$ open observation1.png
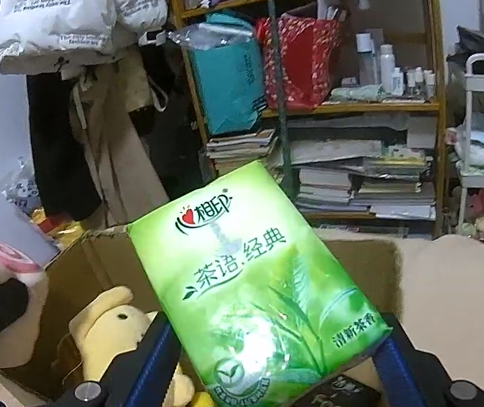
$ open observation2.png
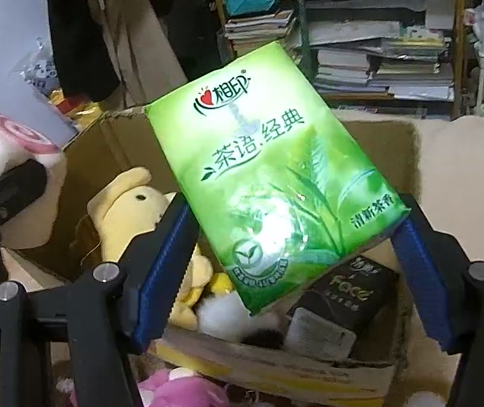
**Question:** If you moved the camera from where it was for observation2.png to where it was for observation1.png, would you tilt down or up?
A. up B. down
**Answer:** A

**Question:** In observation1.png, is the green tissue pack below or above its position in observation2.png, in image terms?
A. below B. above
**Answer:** A

